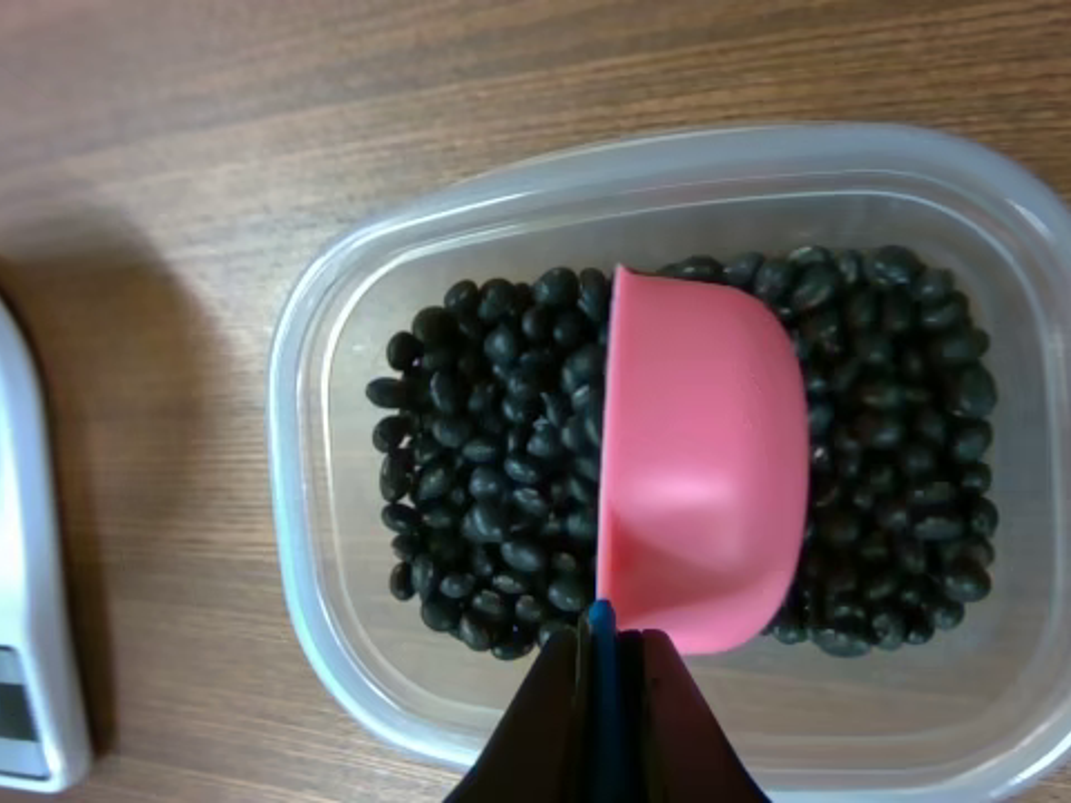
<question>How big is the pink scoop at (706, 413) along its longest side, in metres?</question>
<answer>0.067 m</answer>
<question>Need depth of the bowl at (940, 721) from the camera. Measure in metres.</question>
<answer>0.184 m</answer>
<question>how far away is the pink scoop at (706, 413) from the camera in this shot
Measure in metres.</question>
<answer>0.125 m</answer>
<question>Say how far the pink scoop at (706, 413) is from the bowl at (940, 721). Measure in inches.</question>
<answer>4.8 in</answer>
